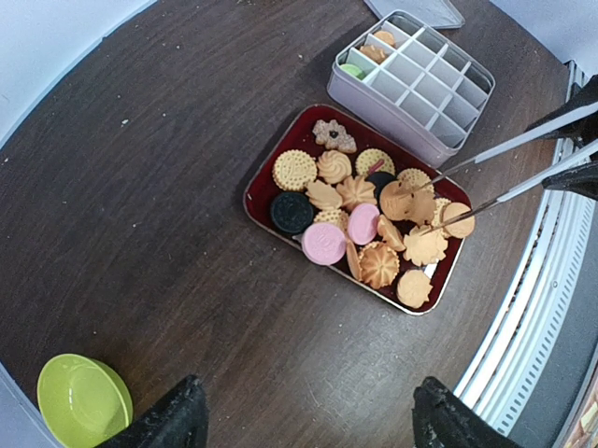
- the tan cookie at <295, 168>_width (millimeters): 48
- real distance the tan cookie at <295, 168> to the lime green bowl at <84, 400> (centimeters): 35.5
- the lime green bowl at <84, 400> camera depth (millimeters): 253
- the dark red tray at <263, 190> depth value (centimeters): 33.4
